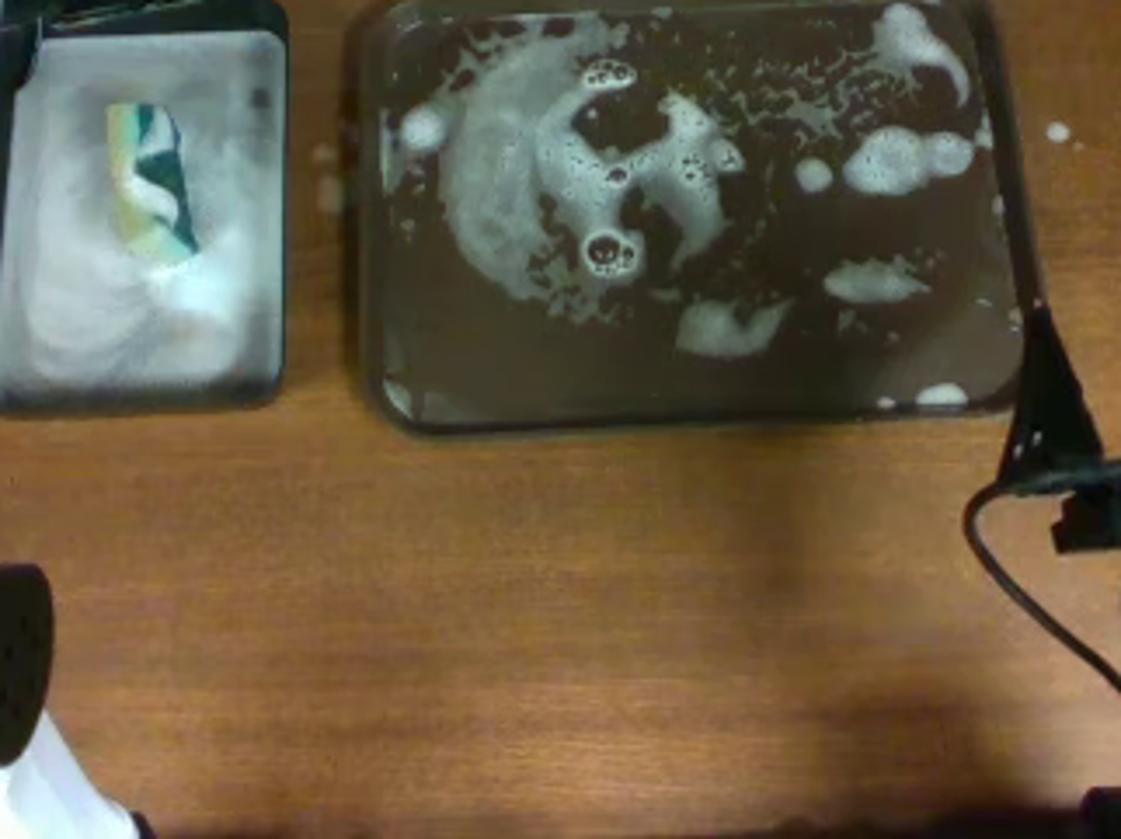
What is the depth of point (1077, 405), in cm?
65.4
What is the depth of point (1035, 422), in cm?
69.3
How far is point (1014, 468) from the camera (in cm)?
68.2
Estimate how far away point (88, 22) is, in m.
0.649
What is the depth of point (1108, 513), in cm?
63.7
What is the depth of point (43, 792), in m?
0.587
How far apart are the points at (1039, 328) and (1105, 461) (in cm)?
7.3
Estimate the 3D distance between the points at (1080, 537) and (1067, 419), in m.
0.054
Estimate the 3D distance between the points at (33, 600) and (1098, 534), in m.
0.420
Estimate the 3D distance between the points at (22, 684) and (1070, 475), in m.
0.405
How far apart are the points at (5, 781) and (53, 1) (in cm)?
28.9
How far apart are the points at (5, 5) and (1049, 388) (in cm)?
44.8
